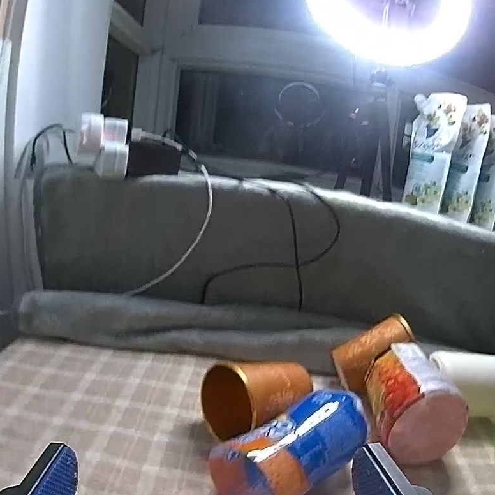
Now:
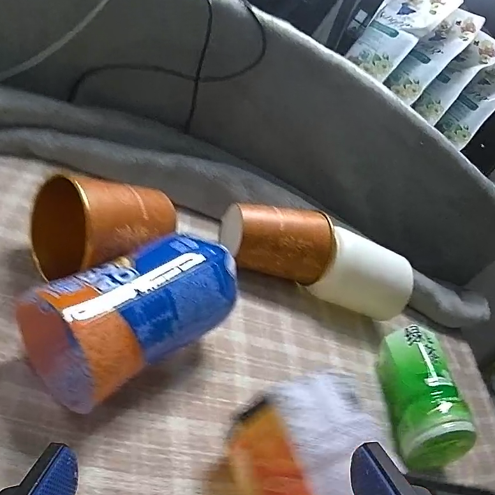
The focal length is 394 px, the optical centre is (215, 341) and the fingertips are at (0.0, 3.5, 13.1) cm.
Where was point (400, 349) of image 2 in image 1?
out of view
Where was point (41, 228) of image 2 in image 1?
[211, 405]
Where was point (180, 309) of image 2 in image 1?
[328, 442]
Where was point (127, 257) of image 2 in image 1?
[283, 414]
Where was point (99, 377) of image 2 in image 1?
out of view
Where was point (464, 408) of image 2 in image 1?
out of view
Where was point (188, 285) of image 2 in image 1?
[330, 424]
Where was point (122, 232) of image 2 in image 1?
[275, 398]
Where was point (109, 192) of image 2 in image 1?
[259, 370]
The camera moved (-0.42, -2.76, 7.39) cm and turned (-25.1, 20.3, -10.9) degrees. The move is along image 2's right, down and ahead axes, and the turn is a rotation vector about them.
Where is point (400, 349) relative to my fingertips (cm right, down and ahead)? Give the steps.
In image 1: out of view, so can't triangulate
Depth ≈ 30.0 cm
Right of the camera ≈ 15.4 cm
Down from the camera ≈ 0.7 cm
From the fingertips = (right, down, depth) − fingertips = (15.4, 0.7, 30.0) − (0.0, 3.5, 13.1) = (15.4, -2.8, 16.9) cm
Would the fingertips close on that exact spot? no
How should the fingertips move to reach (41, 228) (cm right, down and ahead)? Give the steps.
In image 1: (211, 405)
Lens distortion: too large to triangulate
Depth ≈ 22.4 cm
Right of the camera ≈ -11.0 cm
Down from the camera ≈ -7.1 cm
From the fingertips = (right, down, depth) − fingertips = (-11.0, -7.1, 22.4) − (0.0, 3.5, 13.1) = (-11.0, -10.6, 9.3) cm
Would the fingertips close on that exact spot? no
